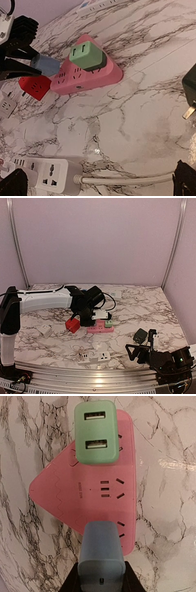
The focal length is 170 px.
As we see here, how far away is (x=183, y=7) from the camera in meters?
0.278

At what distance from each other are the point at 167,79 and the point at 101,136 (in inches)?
4.91

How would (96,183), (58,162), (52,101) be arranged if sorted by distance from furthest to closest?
(52,101) > (58,162) > (96,183)

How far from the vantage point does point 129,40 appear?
318 millimetres

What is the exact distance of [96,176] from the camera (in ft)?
0.680

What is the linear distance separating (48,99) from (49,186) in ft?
0.704

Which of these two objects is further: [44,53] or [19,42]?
[44,53]

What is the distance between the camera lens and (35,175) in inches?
8.73

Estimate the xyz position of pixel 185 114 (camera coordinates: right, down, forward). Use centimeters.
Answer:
(9.2, 1.8, 15.9)

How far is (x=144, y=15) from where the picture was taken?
1.098 feet

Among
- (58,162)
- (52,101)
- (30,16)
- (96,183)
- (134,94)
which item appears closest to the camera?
(96,183)

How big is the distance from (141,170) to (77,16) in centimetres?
56.5

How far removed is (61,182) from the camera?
0.195 meters

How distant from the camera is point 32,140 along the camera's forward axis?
33.1 centimetres

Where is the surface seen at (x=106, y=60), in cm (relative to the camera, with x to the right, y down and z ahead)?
(1.3, -5.9, 25.7)

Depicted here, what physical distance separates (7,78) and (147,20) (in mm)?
301

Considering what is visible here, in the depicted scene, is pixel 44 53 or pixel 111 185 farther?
pixel 44 53

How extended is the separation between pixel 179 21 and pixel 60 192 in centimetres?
33.7

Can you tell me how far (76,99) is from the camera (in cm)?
31.6

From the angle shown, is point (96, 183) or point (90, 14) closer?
point (96, 183)

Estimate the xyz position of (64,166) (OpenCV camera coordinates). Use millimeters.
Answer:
(-44, 91, 206)

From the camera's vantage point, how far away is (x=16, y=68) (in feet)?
0.779

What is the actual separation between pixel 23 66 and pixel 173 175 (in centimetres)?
25.8
